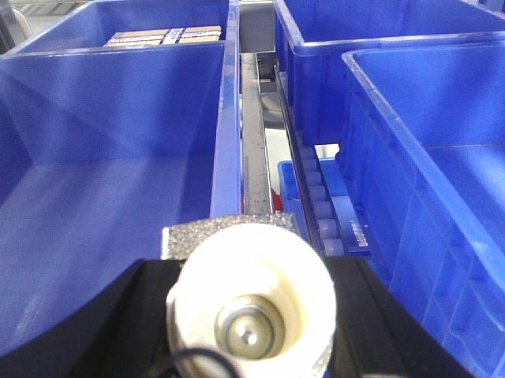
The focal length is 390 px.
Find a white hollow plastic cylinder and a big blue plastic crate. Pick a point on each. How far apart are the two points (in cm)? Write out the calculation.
White hollow plastic cylinder: at (260, 261), depth ≈ 9.1 cm
Big blue plastic crate: at (316, 31), depth ≈ 97.0 cm
Difference in the image plane ≈ 41.0 cm
Depth difference = 97.0 - 9.1 = 87.9 cm
Straight-line distance = √(difference in the image plane² + depth difference²) = √(41.0² + 87.9²) = 97.0 cm
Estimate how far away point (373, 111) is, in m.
0.399
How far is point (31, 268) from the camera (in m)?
0.453
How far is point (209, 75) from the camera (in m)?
0.548
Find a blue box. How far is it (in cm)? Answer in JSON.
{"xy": [120, 146], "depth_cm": 61.5}
